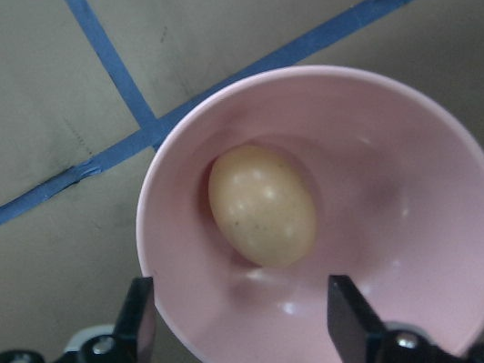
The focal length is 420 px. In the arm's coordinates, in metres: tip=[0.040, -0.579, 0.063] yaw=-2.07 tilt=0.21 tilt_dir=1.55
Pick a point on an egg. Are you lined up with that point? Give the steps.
Egg: at (261, 201)
Spot straight below the gripper: (246, 260)
Error right in the picture ≈ 0.005 m
Error up in the picture ≈ 0.028 m
Picture right, in the arm's axes = (cos(yaw), sin(yaw)) = (cos(-2.07), sin(-2.07)) = (-0.479, -0.878)
Picture up, in the arm's axes = (-sin(yaw), cos(yaw)) = (0.878, -0.479)
Move = error right * picture right + error up * picture up = 0.005 * (-0.479, -0.878) + 0.028 * (0.878, -0.479) = (0.022, -0.018) m
New position = tip + move = (0.040, -0.579) + (0.022, -0.018) = (0.062, -0.597) m
Length of the move = sqrt(0.022^2 + (-0.018)^2) = 0.028 m
Lined up (within 0.02 m)? 0.028 >= 0.02, so no
